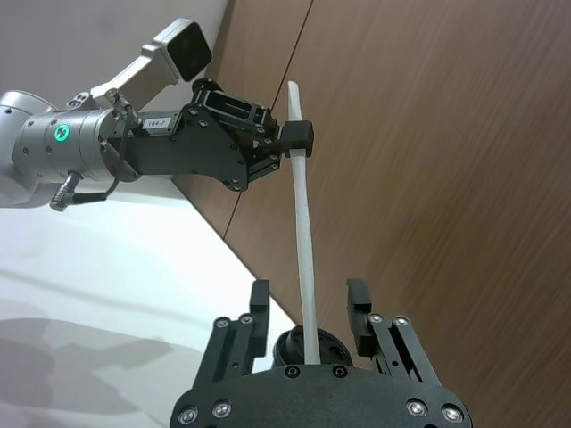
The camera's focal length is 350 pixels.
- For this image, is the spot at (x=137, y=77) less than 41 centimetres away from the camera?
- yes
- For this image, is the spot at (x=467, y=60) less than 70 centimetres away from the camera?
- yes
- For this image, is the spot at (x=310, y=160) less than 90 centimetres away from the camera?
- yes
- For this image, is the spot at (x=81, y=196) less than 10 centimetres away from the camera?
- no
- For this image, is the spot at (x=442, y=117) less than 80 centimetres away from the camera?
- yes
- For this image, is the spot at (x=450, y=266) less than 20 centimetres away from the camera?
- no
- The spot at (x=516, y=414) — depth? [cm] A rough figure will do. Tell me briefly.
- The depth at the spot at (x=516, y=414) is 35 centimetres.
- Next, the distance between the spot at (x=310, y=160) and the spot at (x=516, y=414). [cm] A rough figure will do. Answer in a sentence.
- From the spot at (x=310, y=160) to the spot at (x=516, y=414) it is 44 centimetres.
